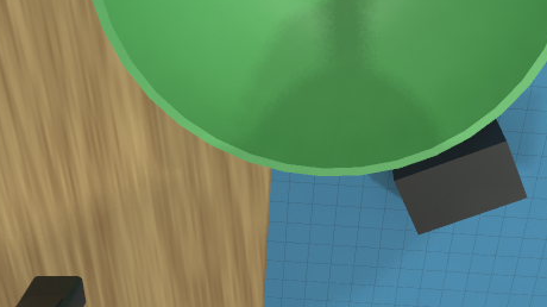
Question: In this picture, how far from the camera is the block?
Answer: 25.1 cm

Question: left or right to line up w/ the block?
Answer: right

